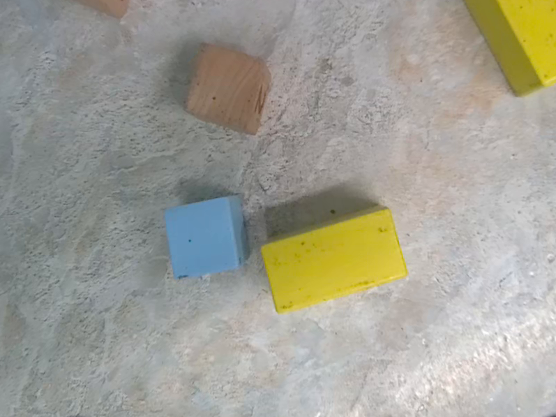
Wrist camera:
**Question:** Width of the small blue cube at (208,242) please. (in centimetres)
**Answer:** 3.2

